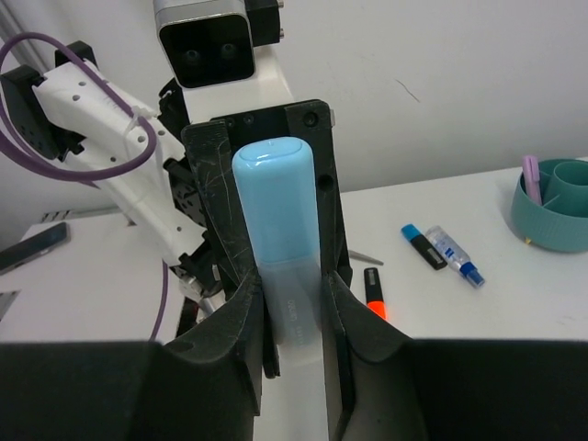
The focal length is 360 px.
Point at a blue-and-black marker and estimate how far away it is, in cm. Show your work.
Pixel: (423, 244)
Edge pixels: (405, 226), (442, 268)
Span in pixels = sqrt((442 - 405)^2 + (268 - 226)^2) = 56 px
Actual span ≈ 10.3 cm
Distance = focal length * actual span / span in pixels = 360 * 10.3 / 56 = 66.2 cm
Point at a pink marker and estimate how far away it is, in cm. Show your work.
Pixel: (532, 179)
Edge pixels: (530, 155), (533, 201)
Span in pixels = sqrt((533 - 530)^2 + (201 - 155)^2) = 46 px
Actual span ≈ 7.6 cm
Distance = focal length * actual span / span in pixels = 360 * 7.6 / 46 = 59.5 cm
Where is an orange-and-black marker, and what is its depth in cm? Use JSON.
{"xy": [374, 292], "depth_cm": 58.2}
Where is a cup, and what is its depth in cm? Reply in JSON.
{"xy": [556, 207], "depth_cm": 55.7}
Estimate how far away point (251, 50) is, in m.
0.18
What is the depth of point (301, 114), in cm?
18.4
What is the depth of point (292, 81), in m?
0.72
